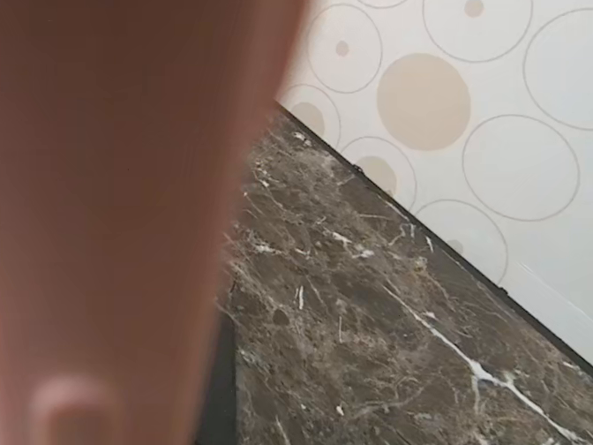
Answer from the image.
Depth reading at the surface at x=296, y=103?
86.0 cm
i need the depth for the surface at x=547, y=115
67.8 cm
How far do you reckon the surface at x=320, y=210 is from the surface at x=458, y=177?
15.4 cm
